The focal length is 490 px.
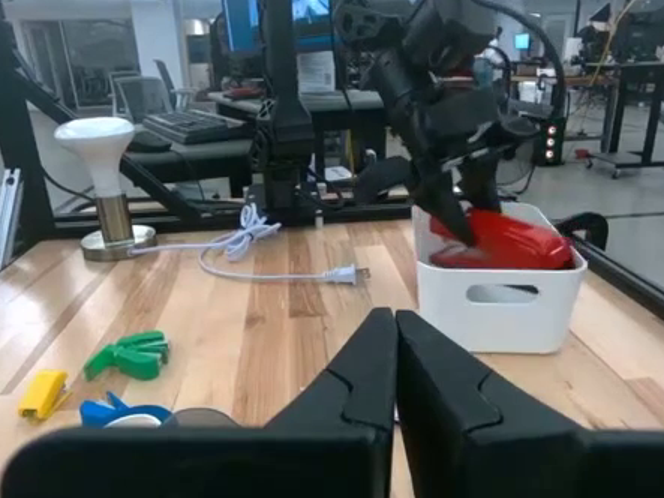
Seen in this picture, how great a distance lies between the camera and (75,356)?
441 millimetres

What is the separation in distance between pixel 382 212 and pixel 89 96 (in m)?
3.66

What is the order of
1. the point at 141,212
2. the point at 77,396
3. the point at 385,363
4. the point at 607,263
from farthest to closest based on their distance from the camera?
the point at 141,212, the point at 607,263, the point at 77,396, the point at 385,363

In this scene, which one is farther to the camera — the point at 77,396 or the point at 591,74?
the point at 591,74

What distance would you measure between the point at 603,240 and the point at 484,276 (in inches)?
14.99

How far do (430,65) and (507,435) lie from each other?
437 mm

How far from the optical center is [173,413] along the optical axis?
36.1 cm

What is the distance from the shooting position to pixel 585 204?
381.4 cm

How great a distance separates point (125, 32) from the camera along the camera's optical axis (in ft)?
12.06

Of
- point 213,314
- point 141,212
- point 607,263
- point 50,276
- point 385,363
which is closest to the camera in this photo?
point 385,363

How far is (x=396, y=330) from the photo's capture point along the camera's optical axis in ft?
0.30

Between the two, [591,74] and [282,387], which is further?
[591,74]

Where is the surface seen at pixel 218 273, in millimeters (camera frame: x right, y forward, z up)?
(-137, 597, -30)

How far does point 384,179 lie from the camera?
0.44 meters

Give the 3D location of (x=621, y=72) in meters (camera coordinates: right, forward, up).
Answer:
(2.540, 4.187, 1.547)

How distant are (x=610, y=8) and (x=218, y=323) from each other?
15.833ft

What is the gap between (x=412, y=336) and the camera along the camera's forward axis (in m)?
0.09

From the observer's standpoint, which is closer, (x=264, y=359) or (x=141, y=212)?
(x=264, y=359)

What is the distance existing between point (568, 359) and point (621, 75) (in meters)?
4.75

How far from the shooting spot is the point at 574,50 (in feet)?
13.83

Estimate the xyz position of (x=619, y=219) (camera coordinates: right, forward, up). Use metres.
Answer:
(2.086, 3.466, 0.212)

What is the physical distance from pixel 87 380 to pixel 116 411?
0.08 metres

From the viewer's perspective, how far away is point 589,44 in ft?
13.62
